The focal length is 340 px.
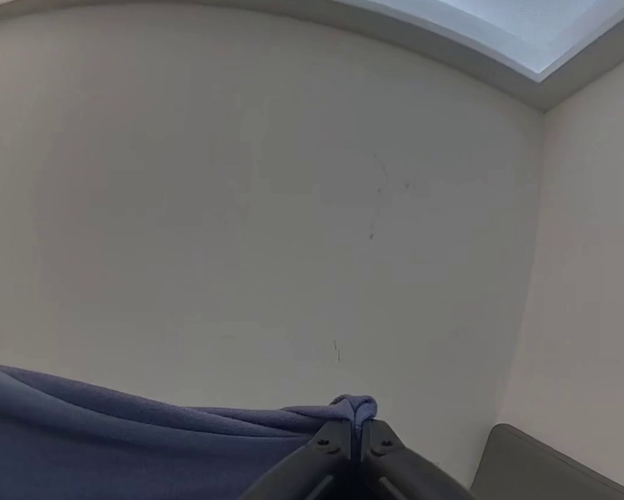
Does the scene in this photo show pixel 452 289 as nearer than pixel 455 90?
Yes

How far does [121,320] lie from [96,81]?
97.4 centimetres

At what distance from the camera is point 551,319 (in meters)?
0.95

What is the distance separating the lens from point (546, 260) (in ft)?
3.49

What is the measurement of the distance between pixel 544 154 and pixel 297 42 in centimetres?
114.2

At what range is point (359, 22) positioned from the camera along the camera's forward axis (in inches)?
46.13

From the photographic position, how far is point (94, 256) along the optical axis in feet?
3.40

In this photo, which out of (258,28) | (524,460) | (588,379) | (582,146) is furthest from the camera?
(258,28)

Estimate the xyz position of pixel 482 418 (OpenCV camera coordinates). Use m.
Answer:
(0.629, 0.623, 1.035)

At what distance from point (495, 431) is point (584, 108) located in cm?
132.6

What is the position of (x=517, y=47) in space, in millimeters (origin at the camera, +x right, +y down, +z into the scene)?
(903, -972, 1184)

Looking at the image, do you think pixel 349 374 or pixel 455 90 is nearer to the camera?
pixel 349 374

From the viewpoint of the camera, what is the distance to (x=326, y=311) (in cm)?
105.9

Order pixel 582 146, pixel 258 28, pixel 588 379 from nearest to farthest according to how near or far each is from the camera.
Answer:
1. pixel 588 379
2. pixel 582 146
3. pixel 258 28

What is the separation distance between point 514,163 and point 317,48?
919 mm

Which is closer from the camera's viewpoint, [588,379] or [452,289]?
[588,379]

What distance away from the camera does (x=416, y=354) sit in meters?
1.06

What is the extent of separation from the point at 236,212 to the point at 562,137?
1.33 m

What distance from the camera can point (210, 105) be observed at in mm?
1136

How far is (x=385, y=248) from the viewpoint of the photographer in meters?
1.10

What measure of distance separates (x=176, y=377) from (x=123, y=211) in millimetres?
586

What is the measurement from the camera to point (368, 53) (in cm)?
121.3

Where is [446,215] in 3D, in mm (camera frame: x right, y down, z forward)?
(476, -128, 1132)
